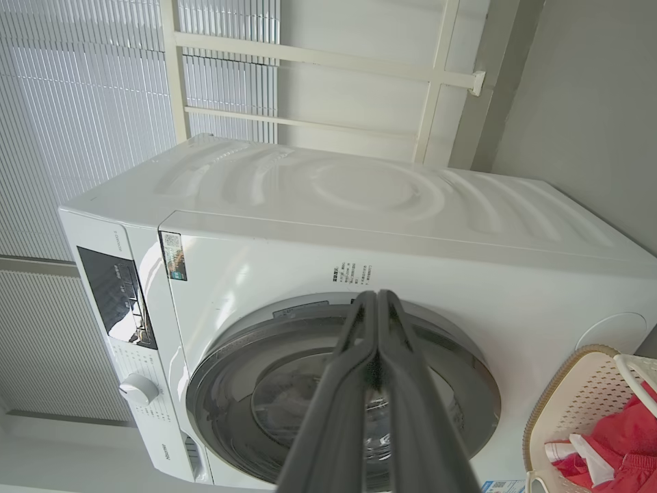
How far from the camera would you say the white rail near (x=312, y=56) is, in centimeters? 128.1 cm
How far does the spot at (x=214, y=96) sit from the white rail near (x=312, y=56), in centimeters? 41.3 cm
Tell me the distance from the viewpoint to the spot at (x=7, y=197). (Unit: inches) 64.5 in
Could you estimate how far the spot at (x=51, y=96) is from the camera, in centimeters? 144.3 cm
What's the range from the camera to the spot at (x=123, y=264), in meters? 0.463 m
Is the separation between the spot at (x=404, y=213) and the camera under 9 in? no
